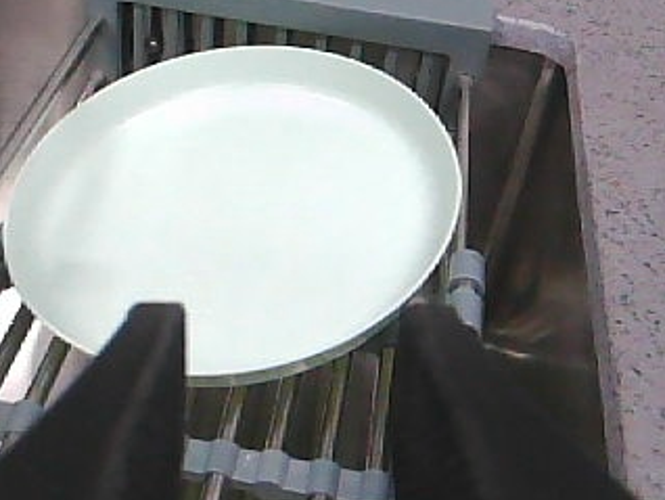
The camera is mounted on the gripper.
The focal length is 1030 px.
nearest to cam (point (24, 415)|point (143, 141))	Point (24, 415)
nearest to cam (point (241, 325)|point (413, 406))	Point (413, 406)
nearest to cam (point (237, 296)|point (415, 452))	Point (415, 452)
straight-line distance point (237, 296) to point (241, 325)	17 mm
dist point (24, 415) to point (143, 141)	145 mm
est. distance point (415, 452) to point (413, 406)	5 mm
